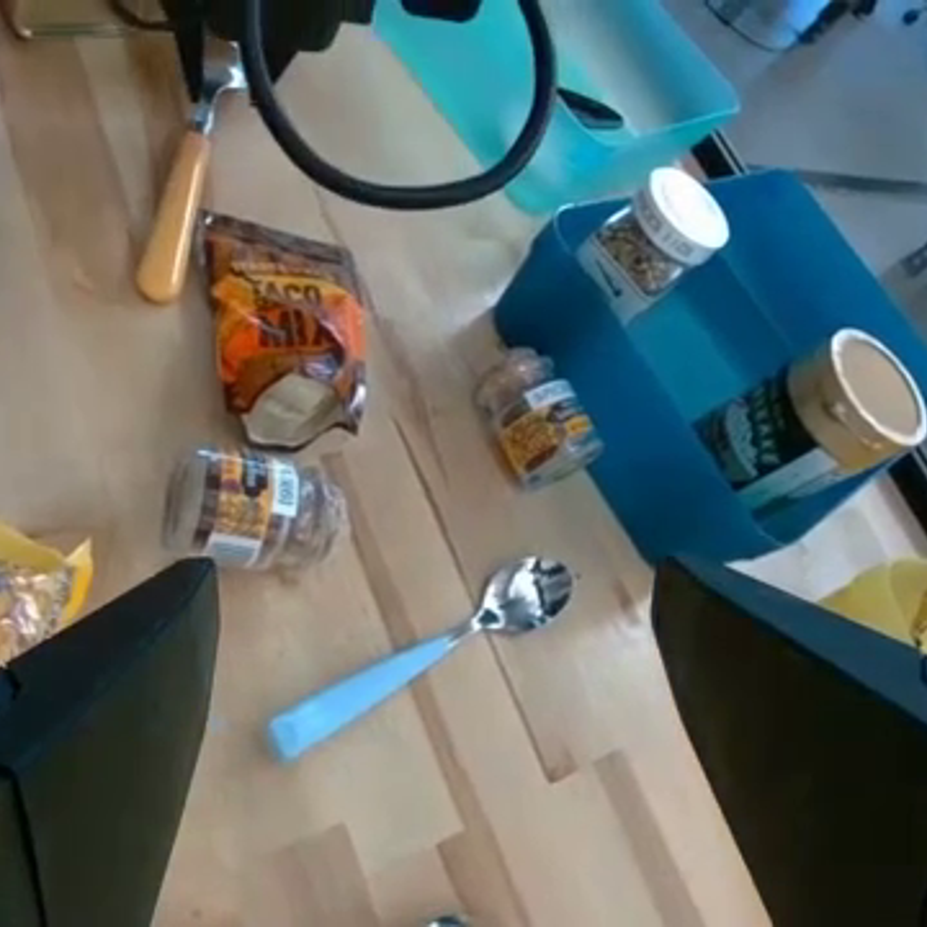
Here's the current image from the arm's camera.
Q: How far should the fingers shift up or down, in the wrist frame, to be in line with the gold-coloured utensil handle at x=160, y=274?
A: 0.4 cm up
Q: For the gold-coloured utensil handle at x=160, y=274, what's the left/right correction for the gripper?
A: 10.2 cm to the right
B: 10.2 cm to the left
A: B
